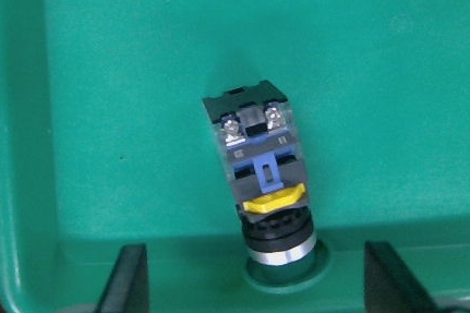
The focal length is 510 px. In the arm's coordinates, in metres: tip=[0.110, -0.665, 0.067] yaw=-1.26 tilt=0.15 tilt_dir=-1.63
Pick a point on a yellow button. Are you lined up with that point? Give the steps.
Yellow button: at (284, 197)
Where the gripper would land: (223, 189)
Offset right in the image ~ 0.019 m
Offset up in the image ~ 0.009 m
Image right, in the arm's axes = (cos(yaw), sin(yaw)) = (cos(-1.26), sin(-1.26)) = (0.306, -0.952)
Image up, in the arm's axes = (-sin(yaw), cos(yaw)) = (0.952, 0.306)
Move = offset right * image right + offset up * image up = 0.019 * (0.306, -0.952) + 0.009 * (0.952, 0.306) = (0.014, -0.015) m
Target = tip + move = (0.110, -0.665) + (0.014, -0.015) = (0.124, -0.680) m
Distance to move = sqrt(0.014**2 + (-0.015)**2) = 0.021 m
Lined up (within 0.02 m)? 0.021 >= 0.02, so no
